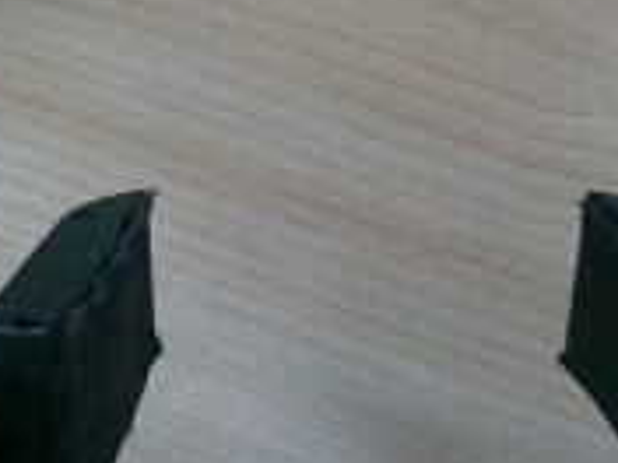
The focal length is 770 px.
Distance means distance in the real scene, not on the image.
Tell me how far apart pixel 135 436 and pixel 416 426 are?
49 millimetres

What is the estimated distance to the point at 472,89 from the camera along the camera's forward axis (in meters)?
0.179

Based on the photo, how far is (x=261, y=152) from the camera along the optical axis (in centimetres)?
16.5

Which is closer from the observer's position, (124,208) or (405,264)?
(124,208)

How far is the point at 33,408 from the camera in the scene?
0.067 m

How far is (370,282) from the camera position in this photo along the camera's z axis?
0.151m

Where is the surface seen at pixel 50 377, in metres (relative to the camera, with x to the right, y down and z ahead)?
(-0.022, 0.013, 0.066)

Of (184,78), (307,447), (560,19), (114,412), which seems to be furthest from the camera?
(560,19)

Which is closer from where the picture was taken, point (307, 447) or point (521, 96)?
point (307, 447)

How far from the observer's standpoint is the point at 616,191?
0.547 ft

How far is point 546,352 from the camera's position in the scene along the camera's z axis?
0.146 m

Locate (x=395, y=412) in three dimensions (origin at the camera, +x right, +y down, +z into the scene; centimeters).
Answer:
(1.5, 3.2, 13.7)

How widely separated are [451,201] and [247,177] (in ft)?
0.142

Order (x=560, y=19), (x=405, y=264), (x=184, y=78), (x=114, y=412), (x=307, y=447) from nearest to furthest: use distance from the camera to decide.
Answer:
(x=114, y=412)
(x=307, y=447)
(x=405, y=264)
(x=184, y=78)
(x=560, y=19)

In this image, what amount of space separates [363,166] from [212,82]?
0.134 feet

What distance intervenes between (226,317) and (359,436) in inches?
1.29

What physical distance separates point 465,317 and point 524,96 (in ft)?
0.202

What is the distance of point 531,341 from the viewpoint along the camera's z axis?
147 millimetres

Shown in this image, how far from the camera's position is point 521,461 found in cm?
13.5

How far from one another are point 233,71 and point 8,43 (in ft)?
0.175

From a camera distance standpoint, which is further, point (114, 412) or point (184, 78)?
point (184, 78)

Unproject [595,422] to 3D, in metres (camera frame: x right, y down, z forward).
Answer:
(0.051, 0.034, 0.139)

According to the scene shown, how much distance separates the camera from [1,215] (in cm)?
15.2
